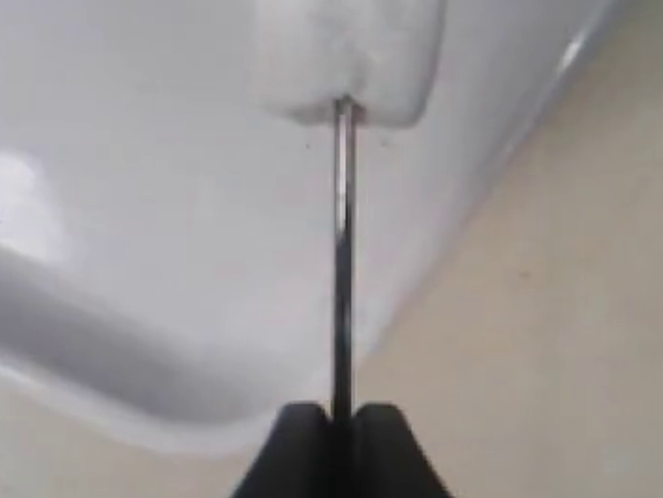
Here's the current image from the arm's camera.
the spot at (626, 42) or the spot at (346, 459) farther away	the spot at (626, 42)
closer: the spot at (509, 42) or the spot at (416, 391)	the spot at (509, 42)
depth reading for the spot at (585, 177)	18.5 centimetres
